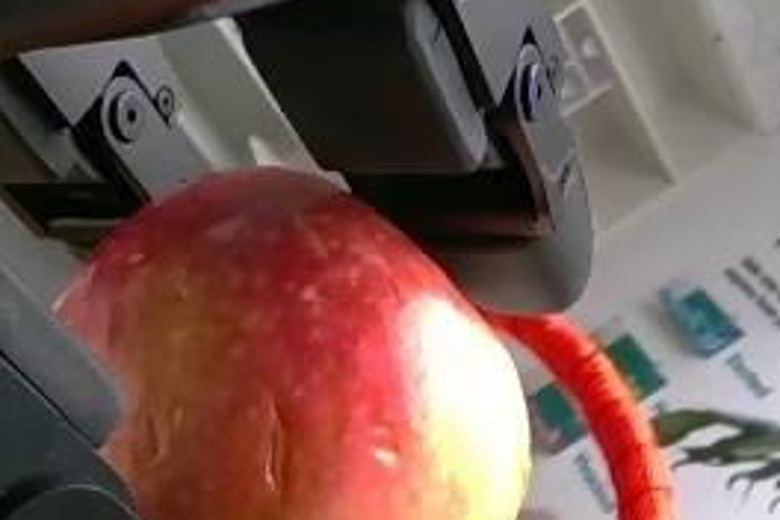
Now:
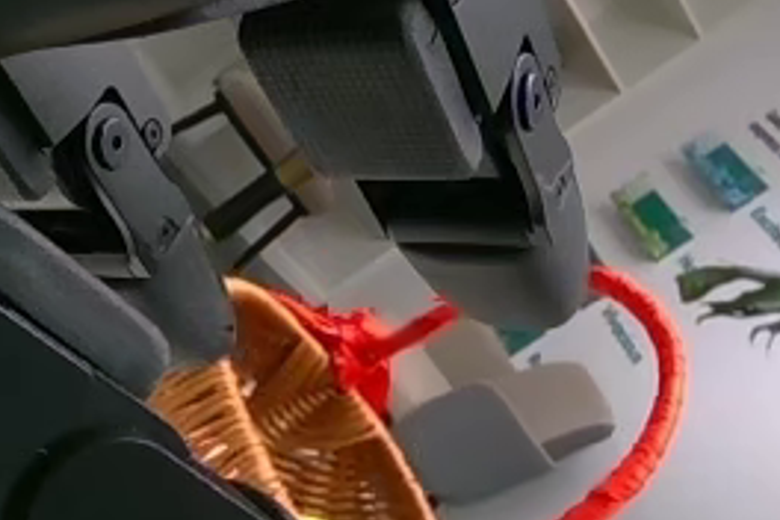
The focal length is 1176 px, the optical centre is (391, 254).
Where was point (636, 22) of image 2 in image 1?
[611, 166]
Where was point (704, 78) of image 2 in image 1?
[680, 223]
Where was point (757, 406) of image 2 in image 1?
out of view
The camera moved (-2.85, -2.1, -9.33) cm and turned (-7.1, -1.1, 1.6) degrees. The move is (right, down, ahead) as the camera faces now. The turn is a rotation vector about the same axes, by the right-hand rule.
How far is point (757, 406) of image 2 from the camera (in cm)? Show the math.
Same point in image 1: out of view, so can't triangulate
Depth by eye ~ 310.8 cm
